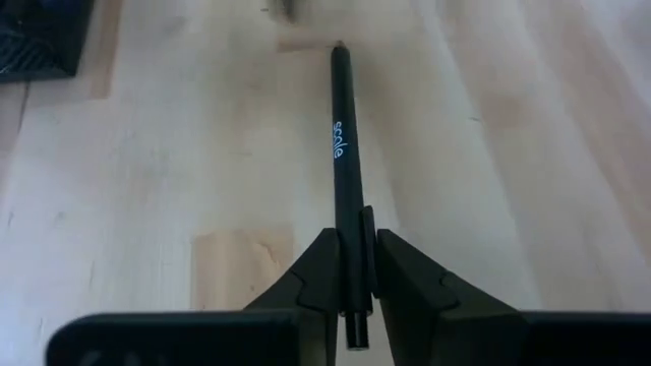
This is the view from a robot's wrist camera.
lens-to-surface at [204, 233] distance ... 5.5 inches
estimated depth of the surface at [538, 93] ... 6.3 inches
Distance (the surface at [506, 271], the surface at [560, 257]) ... 0.9 inches
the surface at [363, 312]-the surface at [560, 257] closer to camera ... the surface at [363, 312]
